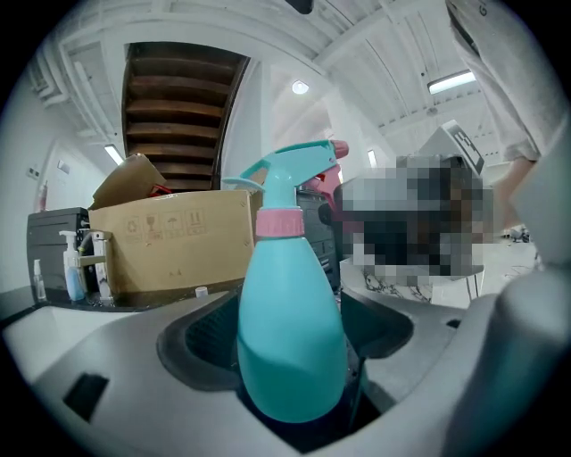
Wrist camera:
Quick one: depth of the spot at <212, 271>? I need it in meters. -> 0.360
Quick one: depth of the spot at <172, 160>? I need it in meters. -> 1.408
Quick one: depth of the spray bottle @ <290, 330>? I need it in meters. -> 0.053
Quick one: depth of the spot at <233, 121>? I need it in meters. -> 1.496
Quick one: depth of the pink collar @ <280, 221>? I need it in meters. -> 0.073
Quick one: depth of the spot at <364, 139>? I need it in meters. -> 1.185
